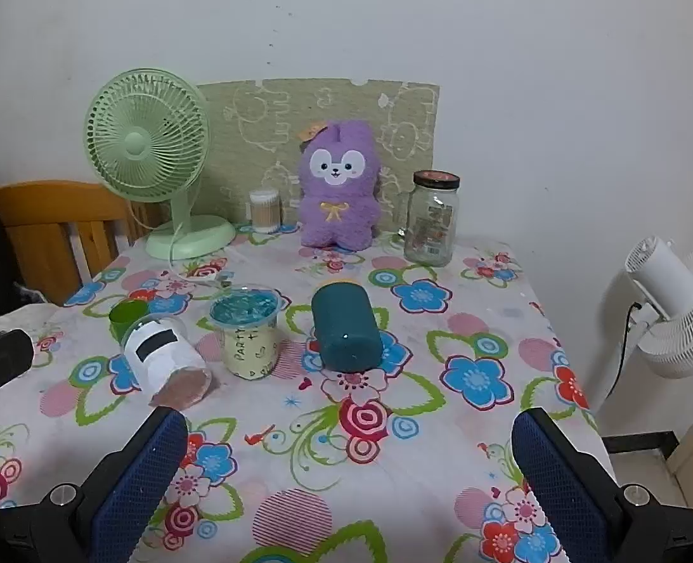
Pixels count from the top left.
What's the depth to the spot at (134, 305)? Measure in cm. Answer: About 42.7 cm from the camera.
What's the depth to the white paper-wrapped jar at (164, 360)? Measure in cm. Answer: About 31.8 cm from the camera.
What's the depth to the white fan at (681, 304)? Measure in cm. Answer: About 52.9 cm from the camera.
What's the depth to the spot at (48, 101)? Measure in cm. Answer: About 66.4 cm from the camera.
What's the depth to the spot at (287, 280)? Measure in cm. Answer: About 56.9 cm from the camera.
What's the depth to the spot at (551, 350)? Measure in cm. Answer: About 43.2 cm from the camera.
